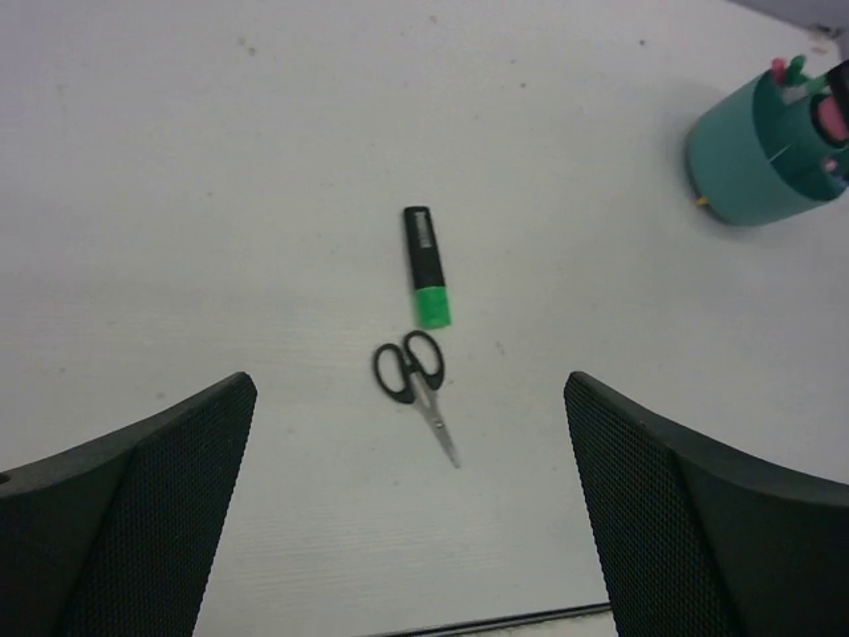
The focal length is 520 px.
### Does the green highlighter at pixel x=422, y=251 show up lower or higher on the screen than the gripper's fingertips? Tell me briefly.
In the picture, the green highlighter at pixel x=422, y=251 appears higher than the gripper's fingertips.

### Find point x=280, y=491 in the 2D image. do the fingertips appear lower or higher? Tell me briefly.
In the 2D image, the fingertips appear higher than point x=280, y=491.

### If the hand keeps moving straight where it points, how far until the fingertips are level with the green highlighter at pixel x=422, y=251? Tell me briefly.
The green highlighter at pixel x=422, y=251: 25.0 centimetres.

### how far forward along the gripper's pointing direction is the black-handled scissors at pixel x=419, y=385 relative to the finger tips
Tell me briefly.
The black-handled scissors at pixel x=419, y=385: 16.2 centimetres.

